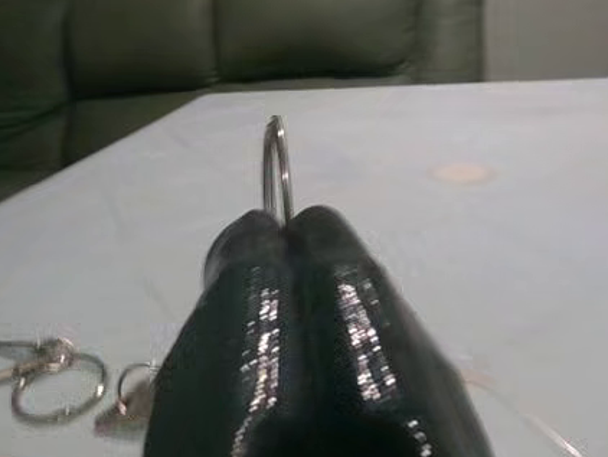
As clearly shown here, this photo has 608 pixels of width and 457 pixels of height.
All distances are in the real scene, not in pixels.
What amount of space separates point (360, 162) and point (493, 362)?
0.954 feet

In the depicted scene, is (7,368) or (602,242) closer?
(7,368)

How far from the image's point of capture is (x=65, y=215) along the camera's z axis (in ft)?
1.479

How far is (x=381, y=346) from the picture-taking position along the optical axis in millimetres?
65

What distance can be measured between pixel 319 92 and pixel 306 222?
74.9 cm

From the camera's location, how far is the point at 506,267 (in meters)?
0.341

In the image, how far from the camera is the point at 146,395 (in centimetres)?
24.7

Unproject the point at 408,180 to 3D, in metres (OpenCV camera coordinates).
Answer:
(0.082, -0.038, 0.479)

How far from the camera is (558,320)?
291 millimetres

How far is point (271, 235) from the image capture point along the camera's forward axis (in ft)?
0.286

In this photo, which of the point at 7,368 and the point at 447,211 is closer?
the point at 7,368

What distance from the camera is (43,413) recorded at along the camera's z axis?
240 mm

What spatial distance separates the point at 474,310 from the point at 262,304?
0.821 ft

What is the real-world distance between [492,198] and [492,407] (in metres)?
0.227

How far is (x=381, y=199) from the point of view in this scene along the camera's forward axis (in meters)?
0.446

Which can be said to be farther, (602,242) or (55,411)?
(602,242)

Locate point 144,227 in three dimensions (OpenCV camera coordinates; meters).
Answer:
(-0.117, -0.001, 0.420)

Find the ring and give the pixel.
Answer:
(274,165)
